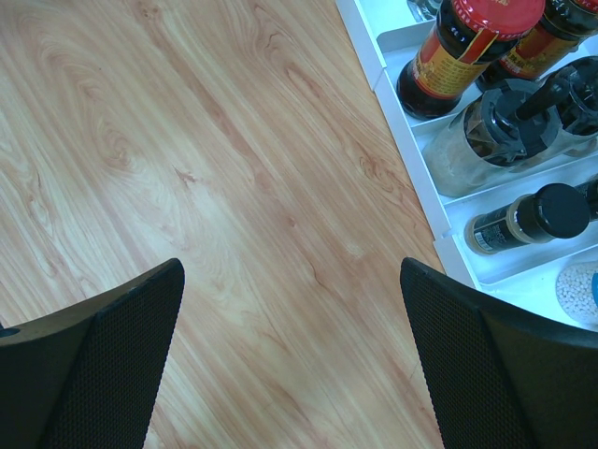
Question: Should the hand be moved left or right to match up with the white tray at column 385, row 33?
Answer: Right.

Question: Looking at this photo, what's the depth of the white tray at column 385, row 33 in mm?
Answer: 361 mm.

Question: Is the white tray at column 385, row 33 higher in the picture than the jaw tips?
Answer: Yes.

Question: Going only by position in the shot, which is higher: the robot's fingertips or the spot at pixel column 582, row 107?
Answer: The spot at pixel column 582, row 107.

